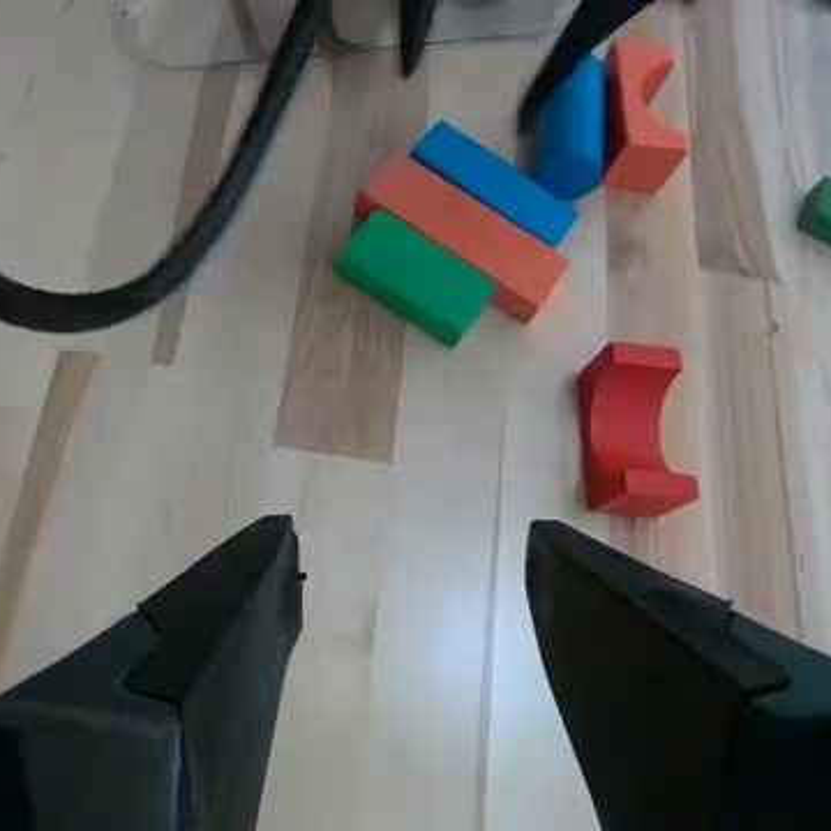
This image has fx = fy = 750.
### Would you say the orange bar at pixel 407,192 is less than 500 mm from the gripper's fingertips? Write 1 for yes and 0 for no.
1

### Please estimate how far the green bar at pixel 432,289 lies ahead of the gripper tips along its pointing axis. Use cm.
20.6 cm

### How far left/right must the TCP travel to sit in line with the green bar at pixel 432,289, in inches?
right: 1.0 in

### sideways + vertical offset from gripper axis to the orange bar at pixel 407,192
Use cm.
right: 1.5 cm, up: 3.4 cm

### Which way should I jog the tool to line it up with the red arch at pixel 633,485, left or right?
right

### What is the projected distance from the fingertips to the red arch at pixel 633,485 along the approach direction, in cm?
14.4 cm

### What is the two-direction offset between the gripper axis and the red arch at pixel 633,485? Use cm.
right: 9.1 cm, down: 6.0 cm

